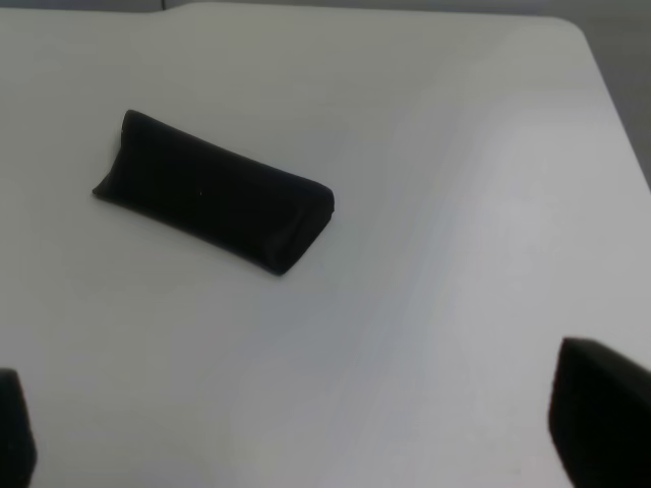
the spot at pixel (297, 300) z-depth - 39 cm
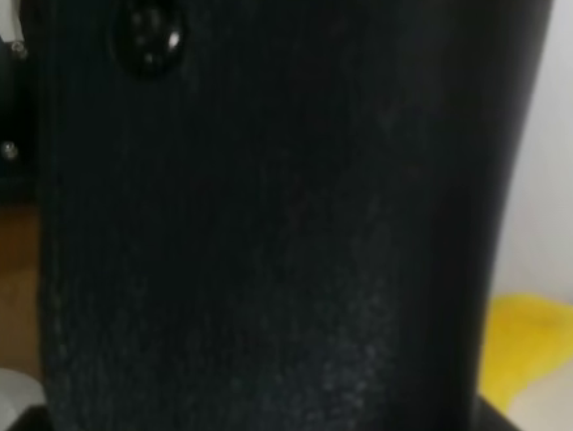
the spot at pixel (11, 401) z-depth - 40 cm
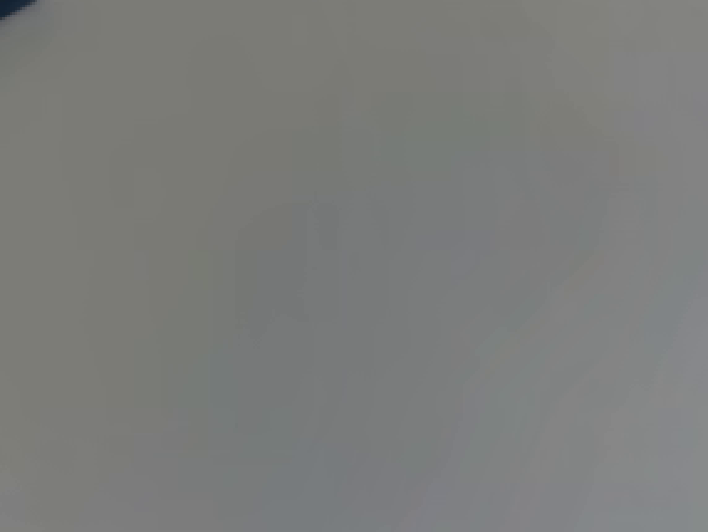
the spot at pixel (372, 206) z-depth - 45 cm
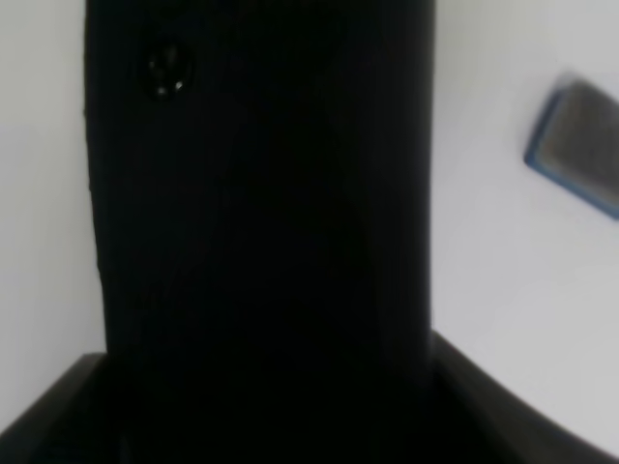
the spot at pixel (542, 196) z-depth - 32 cm
